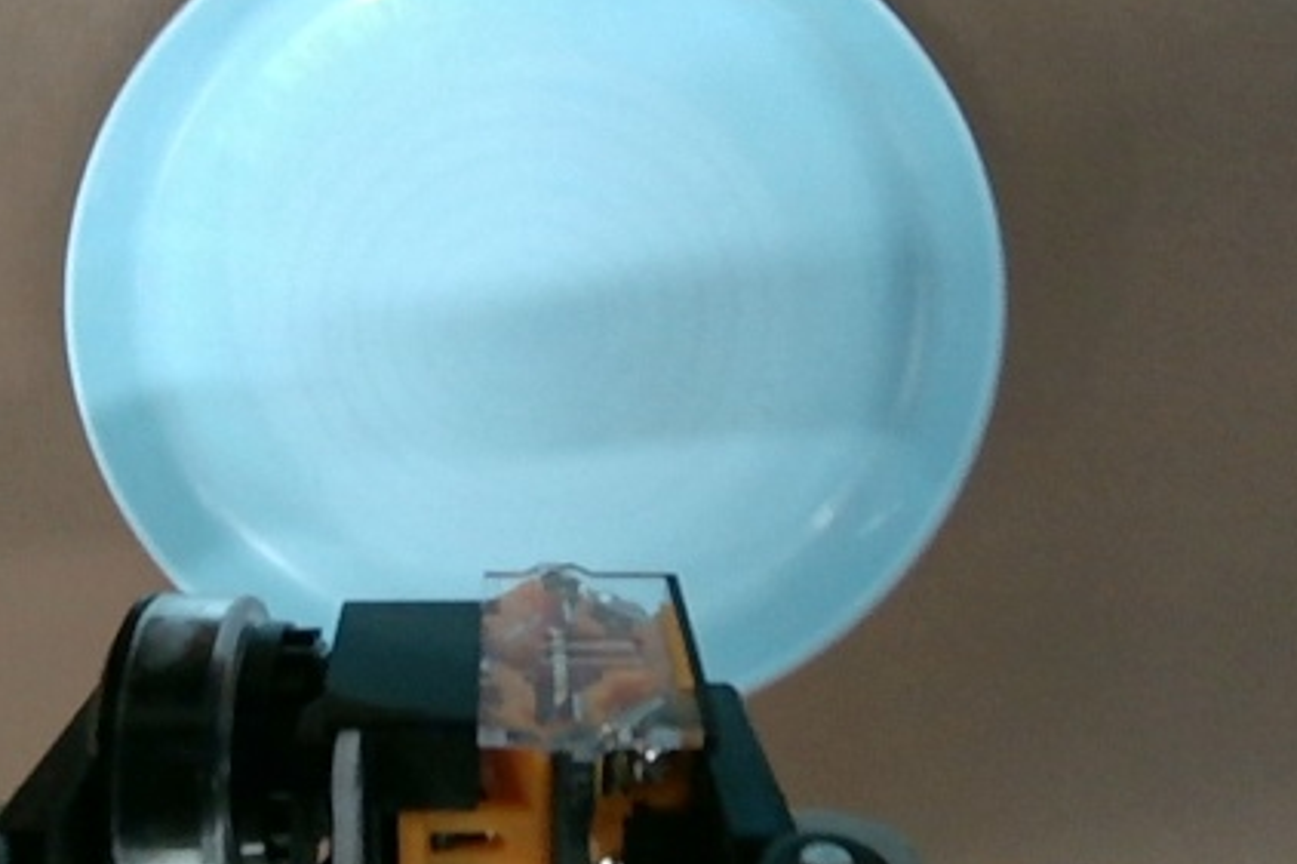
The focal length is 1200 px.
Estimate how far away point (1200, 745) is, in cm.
29.0
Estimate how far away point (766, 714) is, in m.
0.289
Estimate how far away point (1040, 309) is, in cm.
25.2
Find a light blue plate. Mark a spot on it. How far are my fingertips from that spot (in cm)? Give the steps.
Where the fingertips would meet: at (414, 771), depth ≈ 16.4 cm
Light blue plate: at (536, 216), depth ≈ 24.2 cm
Forward = object depth − fingertip depth = 24.2 − 16.4 = 7.8 cm
Right of the fingertips ≈ 2.0 cm
Down from the fingertips ≈ -8.3 cm
Total distance = √(forward² + right² + down²) = √(7.8² + 2.0² + (-8.3)²) = 11.6 cm
